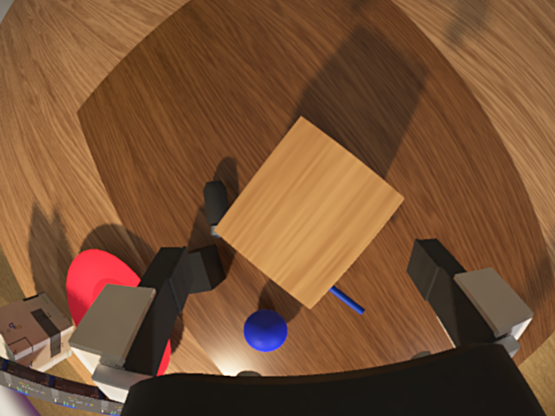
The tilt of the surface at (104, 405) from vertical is 49°.
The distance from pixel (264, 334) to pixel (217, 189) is 0.138 m.
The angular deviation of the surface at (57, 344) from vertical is 0°.
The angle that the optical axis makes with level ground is 79°.
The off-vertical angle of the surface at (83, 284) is 64°.
